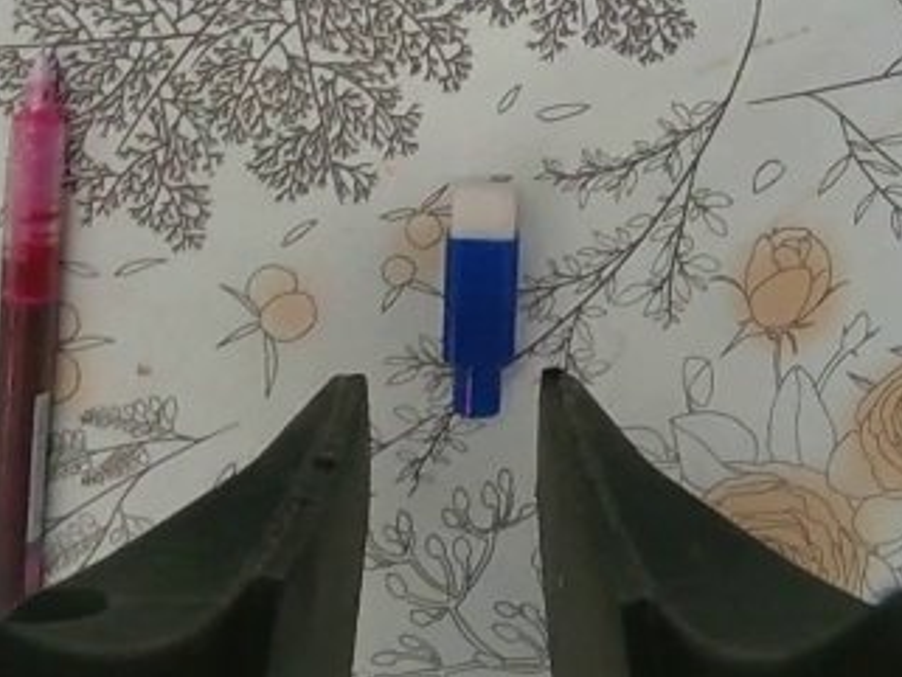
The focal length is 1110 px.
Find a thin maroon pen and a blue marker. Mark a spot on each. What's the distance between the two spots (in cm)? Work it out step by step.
Thin maroon pen: pixel (35, 136), depth ~ 19.3 cm
Blue marker: pixel (484, 214), depth ~ 19.8 cm
Gap across the image ~ 8.0 cm
Depth gap = 19.8 - 19.3 = 0.5 cm
Straight-line distance = sqrt(gap across the image**2 + depth gap**2) = sqrt(8.0**2 + 0.5**2) = 8.0 cm
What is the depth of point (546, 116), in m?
0.20
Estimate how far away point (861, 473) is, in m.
0.21
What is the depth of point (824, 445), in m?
0.21
